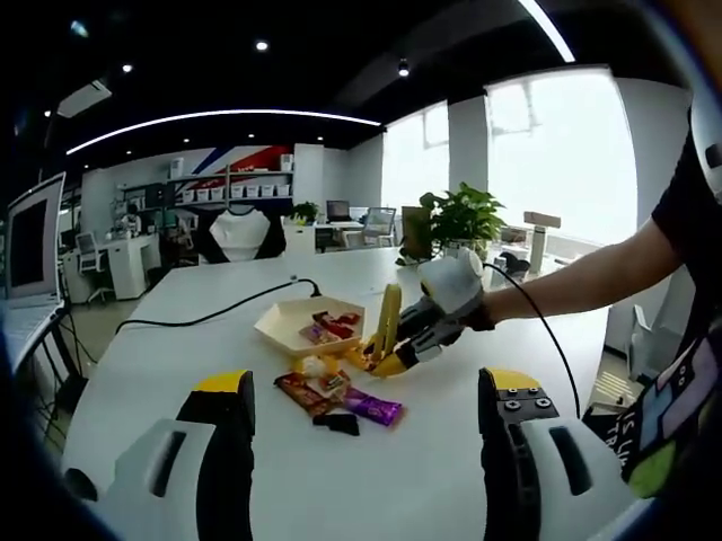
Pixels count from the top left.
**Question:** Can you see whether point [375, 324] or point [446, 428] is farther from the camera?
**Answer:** Point [375, 324] is deeper.

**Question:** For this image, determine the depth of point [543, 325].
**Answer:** 43.5 cm, roughly.

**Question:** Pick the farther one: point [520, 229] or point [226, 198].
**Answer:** Point [226, 198] is further away.

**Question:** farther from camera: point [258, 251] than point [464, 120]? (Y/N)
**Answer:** N.

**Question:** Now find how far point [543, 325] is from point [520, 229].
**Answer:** Around 142.2 cm, point to point.

